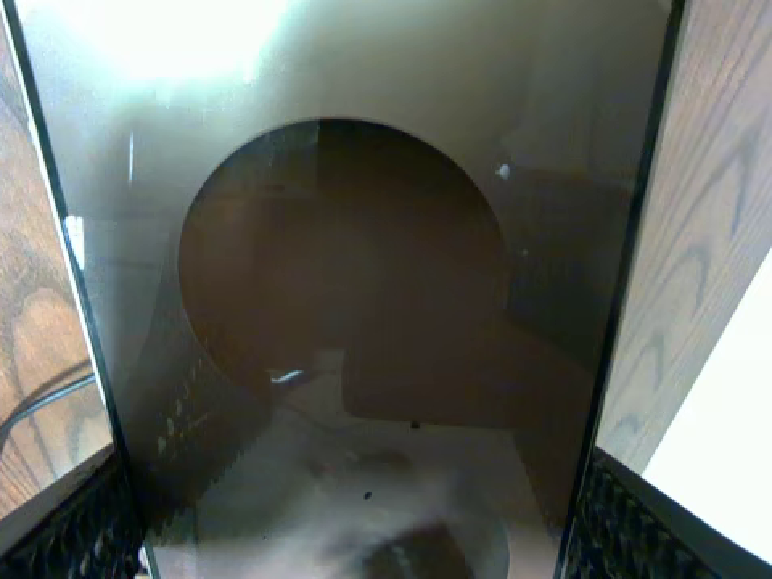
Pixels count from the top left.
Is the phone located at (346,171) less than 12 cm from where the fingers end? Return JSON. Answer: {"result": true}
